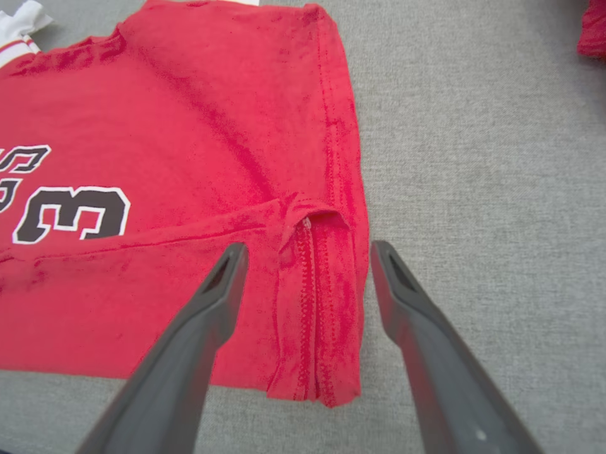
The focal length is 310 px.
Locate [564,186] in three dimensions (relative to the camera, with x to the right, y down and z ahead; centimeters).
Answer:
(12.6, -2.0, 14.9)

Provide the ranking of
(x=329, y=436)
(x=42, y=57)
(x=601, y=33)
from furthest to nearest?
1. (x=42, y=57)
2. (x=601, y=33)
3. (x=329, y=436)

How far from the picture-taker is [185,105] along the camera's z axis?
0.201 metres

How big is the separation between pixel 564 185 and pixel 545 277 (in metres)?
0.048

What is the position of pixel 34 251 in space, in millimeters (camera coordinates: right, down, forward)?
(-162, 15, 180)

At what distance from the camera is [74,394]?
16.1 cm

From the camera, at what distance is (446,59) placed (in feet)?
0.616

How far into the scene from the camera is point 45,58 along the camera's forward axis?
0.781 feet

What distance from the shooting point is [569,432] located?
0.121 m

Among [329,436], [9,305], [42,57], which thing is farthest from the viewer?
[42,57]

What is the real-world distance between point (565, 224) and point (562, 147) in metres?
0.042

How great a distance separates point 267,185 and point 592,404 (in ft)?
0.559

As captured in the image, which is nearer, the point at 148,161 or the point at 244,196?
the point at 244,196

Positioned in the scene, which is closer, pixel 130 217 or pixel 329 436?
pixel 329 436

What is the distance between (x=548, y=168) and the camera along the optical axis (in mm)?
153

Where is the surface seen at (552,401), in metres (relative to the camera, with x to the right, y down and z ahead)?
(0.101, 0.071, 0.124)

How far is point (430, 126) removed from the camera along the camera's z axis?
0.172 metres

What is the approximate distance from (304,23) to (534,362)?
0.223 metres

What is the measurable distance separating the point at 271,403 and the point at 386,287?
92 mm

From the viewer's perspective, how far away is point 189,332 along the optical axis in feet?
0.233

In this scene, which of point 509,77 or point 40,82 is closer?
point 509,77

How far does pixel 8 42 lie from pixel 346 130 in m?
0.296

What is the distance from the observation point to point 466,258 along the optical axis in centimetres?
14.6
